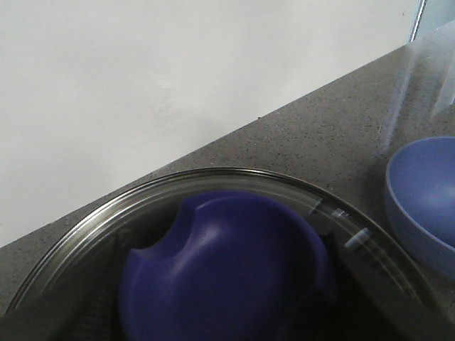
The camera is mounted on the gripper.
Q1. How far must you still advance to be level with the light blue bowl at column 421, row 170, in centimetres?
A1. 21.3 centimetres.

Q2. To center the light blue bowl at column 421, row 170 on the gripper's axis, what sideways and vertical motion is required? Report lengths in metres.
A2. Right 0.189 metres; down 0.059 metres.

